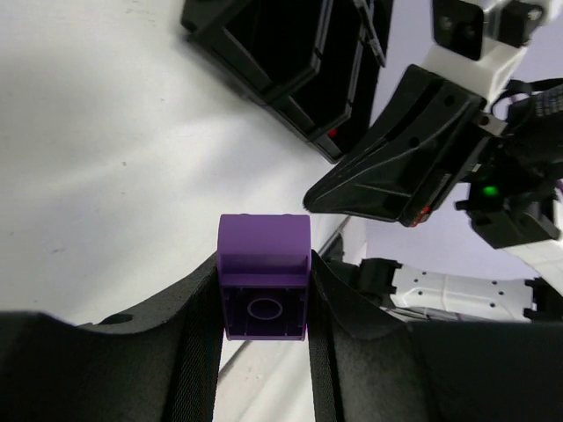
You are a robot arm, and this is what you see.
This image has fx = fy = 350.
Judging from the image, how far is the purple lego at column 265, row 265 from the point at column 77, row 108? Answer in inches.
~7.5 inches
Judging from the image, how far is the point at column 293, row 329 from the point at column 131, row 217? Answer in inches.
~7.7 inches
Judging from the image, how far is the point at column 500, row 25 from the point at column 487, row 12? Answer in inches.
~0.6 inches
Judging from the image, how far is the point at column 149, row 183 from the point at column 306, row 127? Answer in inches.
~9.4 inches
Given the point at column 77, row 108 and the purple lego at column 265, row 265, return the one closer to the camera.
the purple lego at column 265, row 265
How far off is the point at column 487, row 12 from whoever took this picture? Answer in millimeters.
~196 millimeters
